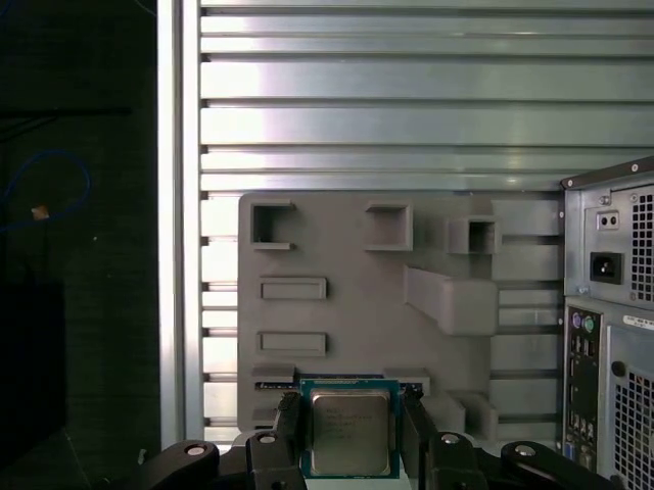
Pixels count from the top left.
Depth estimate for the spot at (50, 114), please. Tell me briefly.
108.8 centimeters from the camera.
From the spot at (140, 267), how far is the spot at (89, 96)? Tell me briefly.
About 53.0 centimeters apart.
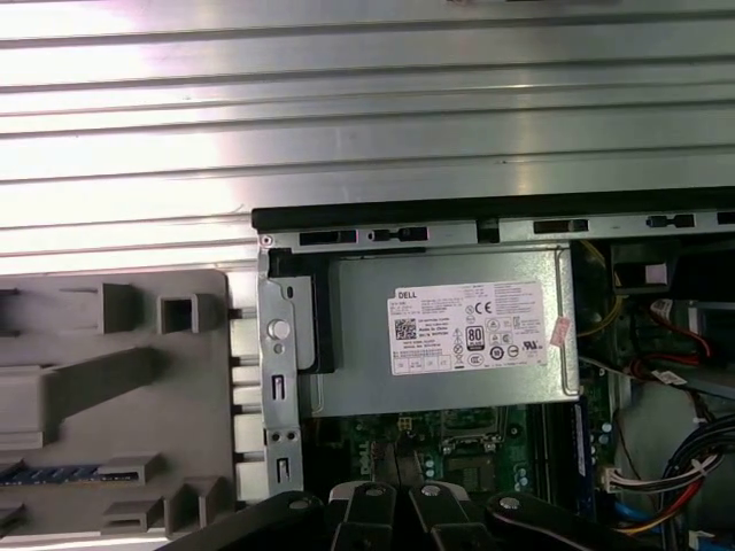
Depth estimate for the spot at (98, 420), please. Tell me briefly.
36.9 centimeters from the camera.
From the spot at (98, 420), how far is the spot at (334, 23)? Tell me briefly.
About 38.8 centimeters apart.
